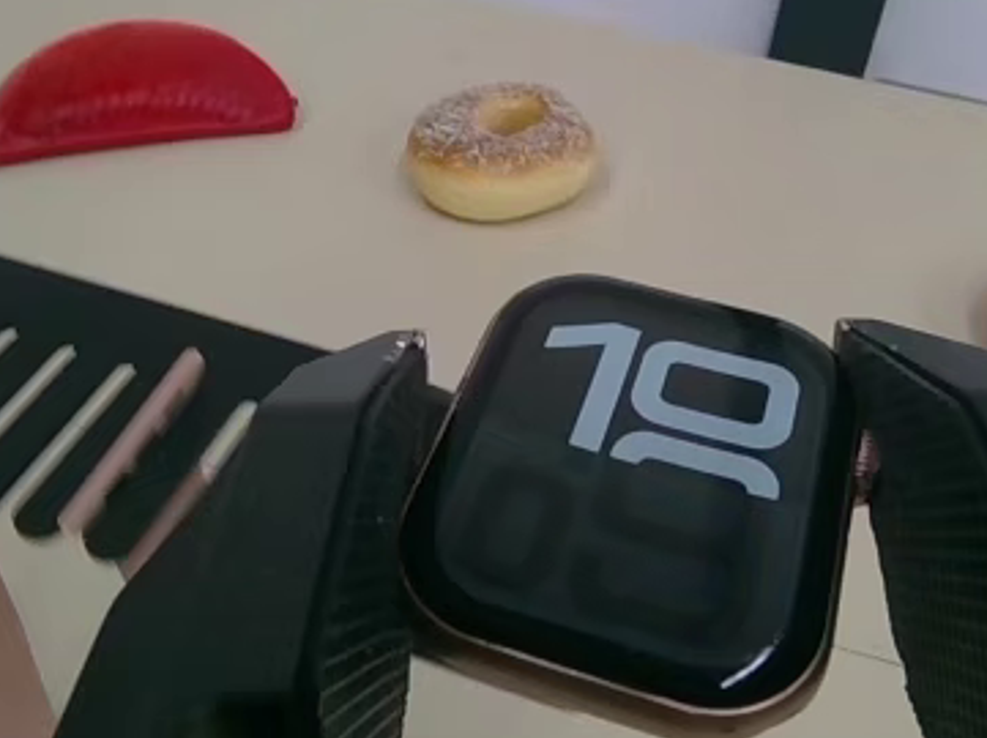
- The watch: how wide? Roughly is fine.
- 4cm
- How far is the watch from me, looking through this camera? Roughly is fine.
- 9cm
